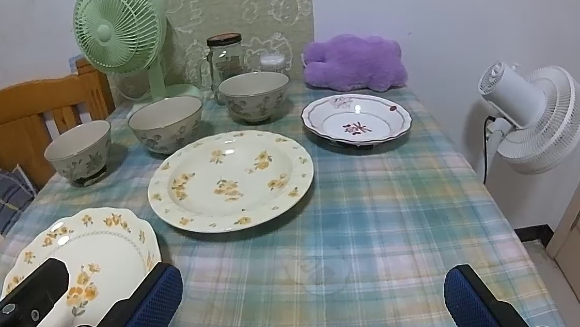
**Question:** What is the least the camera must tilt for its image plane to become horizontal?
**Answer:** 57 deg

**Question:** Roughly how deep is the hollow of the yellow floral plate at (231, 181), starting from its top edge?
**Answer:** 3 cm

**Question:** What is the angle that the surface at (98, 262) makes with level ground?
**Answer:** 6 deg

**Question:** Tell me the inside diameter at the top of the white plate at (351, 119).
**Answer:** 16 cm

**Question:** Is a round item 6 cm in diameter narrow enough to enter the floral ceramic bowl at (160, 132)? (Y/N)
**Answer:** Y

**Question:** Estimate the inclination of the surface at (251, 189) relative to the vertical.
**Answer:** 86 deg

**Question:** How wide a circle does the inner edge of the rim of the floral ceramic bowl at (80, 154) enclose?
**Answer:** 11 cm

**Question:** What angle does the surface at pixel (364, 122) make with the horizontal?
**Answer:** 6 deg

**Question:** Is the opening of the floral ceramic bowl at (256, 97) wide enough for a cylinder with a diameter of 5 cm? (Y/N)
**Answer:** Y

